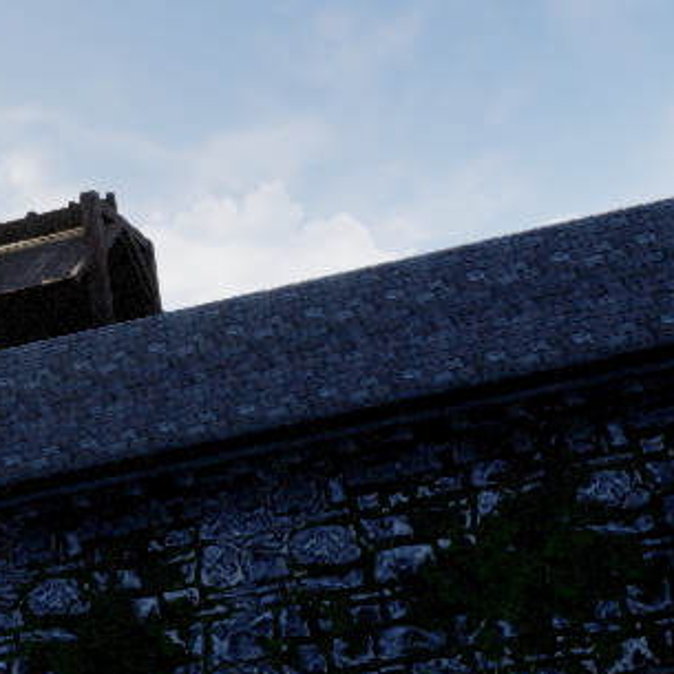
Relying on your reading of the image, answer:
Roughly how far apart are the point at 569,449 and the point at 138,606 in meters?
8.15

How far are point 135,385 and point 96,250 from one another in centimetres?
346

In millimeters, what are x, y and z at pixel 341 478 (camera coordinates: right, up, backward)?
(89, -2559, -12647)

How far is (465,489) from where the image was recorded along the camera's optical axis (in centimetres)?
1226

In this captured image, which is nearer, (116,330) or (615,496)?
(615,496)

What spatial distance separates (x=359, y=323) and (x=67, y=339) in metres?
5.58

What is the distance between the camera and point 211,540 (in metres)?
12.8

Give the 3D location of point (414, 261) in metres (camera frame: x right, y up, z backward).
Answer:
(1.42, 1.35, -12.85)

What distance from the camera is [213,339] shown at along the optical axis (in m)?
13.1

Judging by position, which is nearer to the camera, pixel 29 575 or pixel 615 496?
pixel 615 496

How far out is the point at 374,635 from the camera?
11947 millimetres

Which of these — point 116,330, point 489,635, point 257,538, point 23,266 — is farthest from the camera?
point 23,266

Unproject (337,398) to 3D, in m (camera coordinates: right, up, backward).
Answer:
(0.01, -1.11, -12.49)

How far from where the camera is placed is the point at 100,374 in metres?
13.3

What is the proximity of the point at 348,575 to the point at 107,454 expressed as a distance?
486cm

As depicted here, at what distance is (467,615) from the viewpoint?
1178 centimetres

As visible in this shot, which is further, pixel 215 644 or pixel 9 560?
pixel 9 560

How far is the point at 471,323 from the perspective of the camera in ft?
40.7

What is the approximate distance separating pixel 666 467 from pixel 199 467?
26.6 feet

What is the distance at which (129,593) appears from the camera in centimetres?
1279

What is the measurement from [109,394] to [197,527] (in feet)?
9.64

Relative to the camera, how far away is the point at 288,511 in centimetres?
1266

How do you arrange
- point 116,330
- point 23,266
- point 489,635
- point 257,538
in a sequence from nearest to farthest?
1. point 489,635
2. point 257,538
3. point 116,330
4. point 23,266
